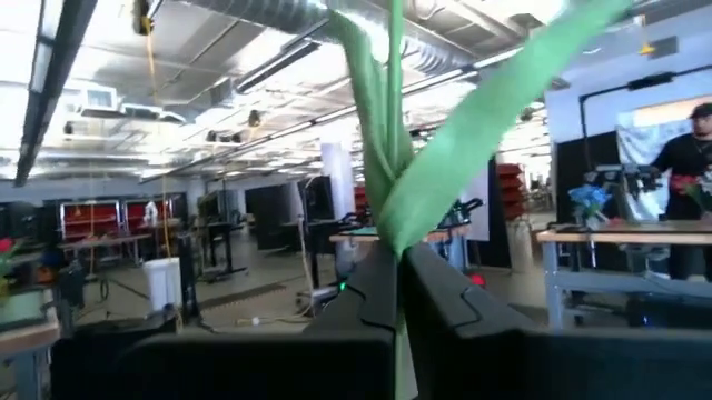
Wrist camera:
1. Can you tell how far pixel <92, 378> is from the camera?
Depth: 183.4 cm.
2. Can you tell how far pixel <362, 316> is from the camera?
Depth: 6.2 cm.
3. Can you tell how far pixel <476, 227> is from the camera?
Depth: 446.5 cm.
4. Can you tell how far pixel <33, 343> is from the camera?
Depth: 127.2 cm.
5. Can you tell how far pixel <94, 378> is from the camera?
Depth: 183.7 cm.
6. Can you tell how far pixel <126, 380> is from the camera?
Depth: 3.6 cm.
